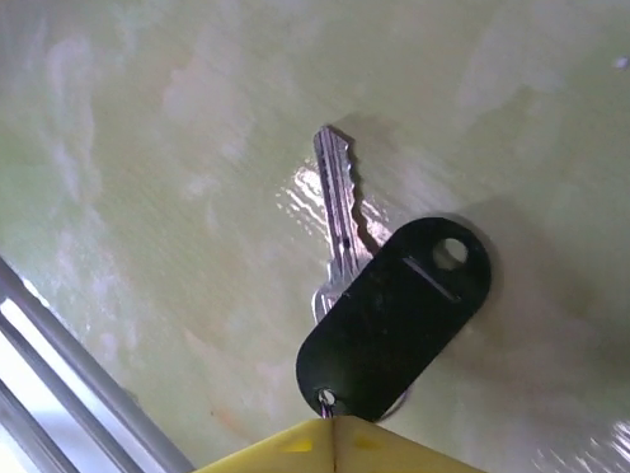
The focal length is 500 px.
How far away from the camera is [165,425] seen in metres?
0.150

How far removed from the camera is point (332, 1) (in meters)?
0.099

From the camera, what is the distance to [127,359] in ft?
0.500

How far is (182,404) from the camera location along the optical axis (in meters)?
0.145

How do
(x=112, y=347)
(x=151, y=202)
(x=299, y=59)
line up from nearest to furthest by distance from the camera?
(x=299, y=59) → (x=151, y=202) → (x=112, y=347)

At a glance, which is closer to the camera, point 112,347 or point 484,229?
point 484,229

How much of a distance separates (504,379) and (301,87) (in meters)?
0.073

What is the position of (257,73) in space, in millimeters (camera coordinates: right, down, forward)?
(-13, -36, 111)

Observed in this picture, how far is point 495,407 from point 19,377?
0.175m

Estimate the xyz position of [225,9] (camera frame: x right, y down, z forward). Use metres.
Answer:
(-0.020, -0.051, 0.111)

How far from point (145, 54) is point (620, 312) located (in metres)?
0.120

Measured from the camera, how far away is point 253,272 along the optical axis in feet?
0.402

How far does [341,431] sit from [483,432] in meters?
0.037

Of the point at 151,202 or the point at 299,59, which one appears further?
the point at 151,202

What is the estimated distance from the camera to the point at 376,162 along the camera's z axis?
102 mm

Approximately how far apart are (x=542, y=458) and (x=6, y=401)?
198 mm

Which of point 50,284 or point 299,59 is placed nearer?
point 299,59

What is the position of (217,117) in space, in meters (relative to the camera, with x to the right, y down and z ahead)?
(-0.023, -0.028, 0.118)

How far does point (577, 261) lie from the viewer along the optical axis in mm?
87

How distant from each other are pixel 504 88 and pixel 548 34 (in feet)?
0.035

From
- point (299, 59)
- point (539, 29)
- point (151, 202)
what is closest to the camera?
point (539, 29)

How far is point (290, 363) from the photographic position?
12.2 centimetres

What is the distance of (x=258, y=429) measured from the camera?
0.433 feet
